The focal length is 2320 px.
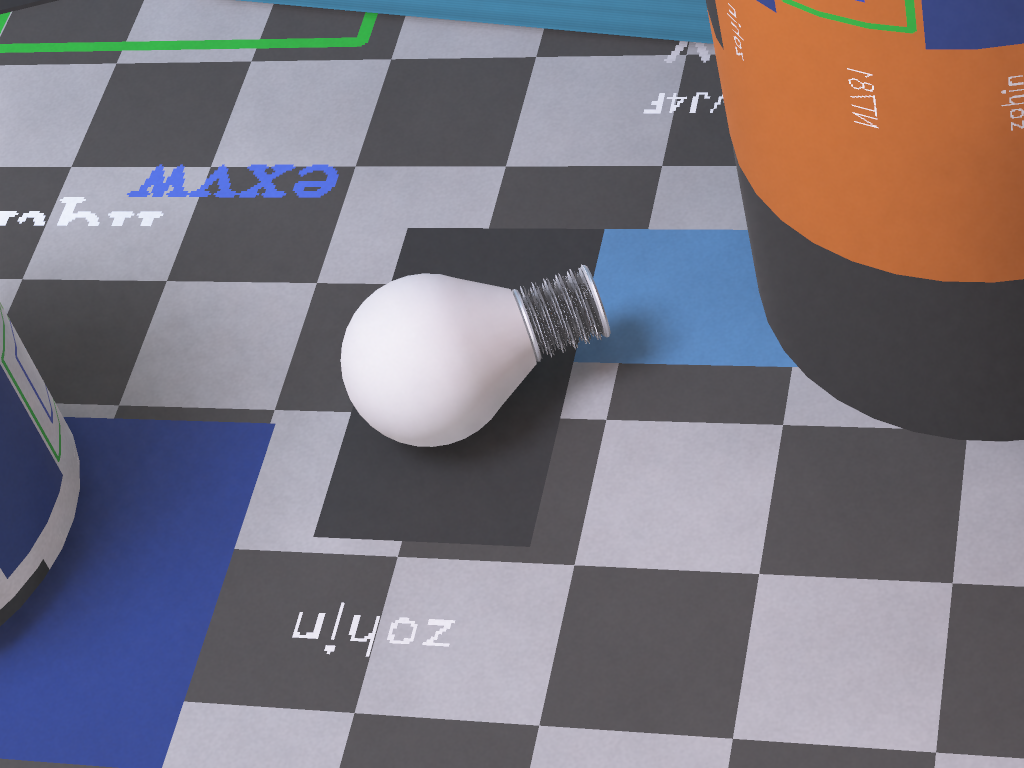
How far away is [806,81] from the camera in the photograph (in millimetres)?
344

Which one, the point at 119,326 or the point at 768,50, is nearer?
the point at 768,50

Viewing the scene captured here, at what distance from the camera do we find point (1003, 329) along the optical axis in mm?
368

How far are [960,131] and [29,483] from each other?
0.551 ft

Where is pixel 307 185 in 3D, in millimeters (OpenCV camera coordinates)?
(-41, -40, 466)

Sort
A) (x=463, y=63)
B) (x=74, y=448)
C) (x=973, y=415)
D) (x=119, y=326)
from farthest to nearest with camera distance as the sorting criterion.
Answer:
(x=463, y=63), (x=119, y=326), (x=74, y=448), (x=973, y=415)

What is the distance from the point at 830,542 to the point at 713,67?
0.12 meters

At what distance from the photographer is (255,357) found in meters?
0.44

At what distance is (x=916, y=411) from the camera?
0.39 m

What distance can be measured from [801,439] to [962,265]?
0.05 metres

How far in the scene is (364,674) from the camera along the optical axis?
386mm

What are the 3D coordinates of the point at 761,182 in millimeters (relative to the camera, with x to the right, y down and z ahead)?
(41, -33, 377)

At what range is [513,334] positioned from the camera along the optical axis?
40.0 centimetres

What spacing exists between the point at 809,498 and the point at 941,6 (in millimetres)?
101

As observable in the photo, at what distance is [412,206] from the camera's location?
1.494 feet

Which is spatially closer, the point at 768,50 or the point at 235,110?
the point at 768,50

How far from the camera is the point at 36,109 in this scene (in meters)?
0.50
